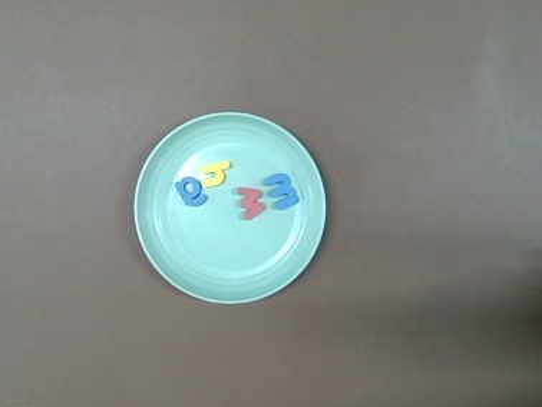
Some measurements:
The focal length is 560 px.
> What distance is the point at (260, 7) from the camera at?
59.4 centimetres
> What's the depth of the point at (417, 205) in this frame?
61.1 centimetres
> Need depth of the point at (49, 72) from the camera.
58.5 centimetres
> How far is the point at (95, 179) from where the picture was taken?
59.3 centimetres
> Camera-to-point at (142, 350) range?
60.3 centimetres
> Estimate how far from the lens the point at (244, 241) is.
59.6 centimetres
